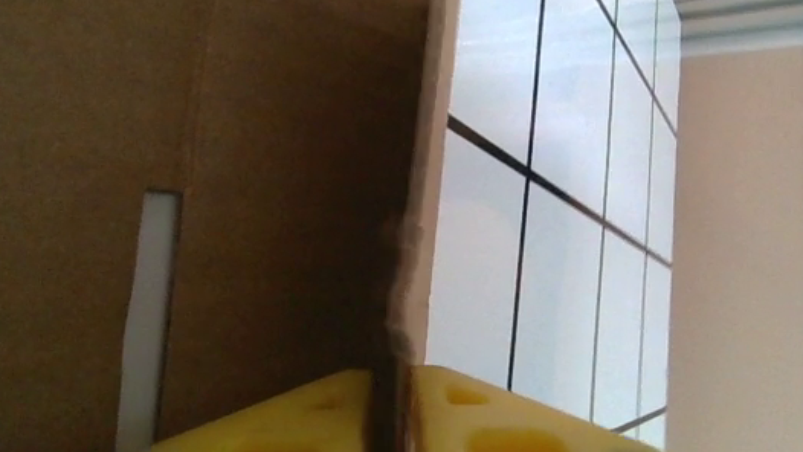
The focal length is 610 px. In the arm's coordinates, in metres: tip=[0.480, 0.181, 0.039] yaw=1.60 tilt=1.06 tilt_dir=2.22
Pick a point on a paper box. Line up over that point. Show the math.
Paper box: at (46, 110)
Where the gripper would land: (283, 379)
Gap right in the picture ≈ -0.042 m
Gap up in the picture ≈ 0.042 m
Picture right, in the arm's axes = (cos(yaw), sin(yaw)) = (cos(1.60), sin(1.60)) = (-0.029, 1.000)
Picture up, in the arm's axes = (-sin(yaw), cos(yaw)) = (-1.000, -0.029)
Move = gap right * picture right + gap up * picture up = -0.042 * (-0.029, 1.000) + 0.042 * (-1.000, -0.029) = (-0.041, -0.043) m
Target = tip + move = (0.480, 0.181) + (-0.041, -0.043) = (0.439, 0.138) m
Length of the move = sqrt((-0.041)^2 + (-0.043)^2) = 0.059 m
Lined up already (within 0.02 m)? 0.059 >= 0.02, so no
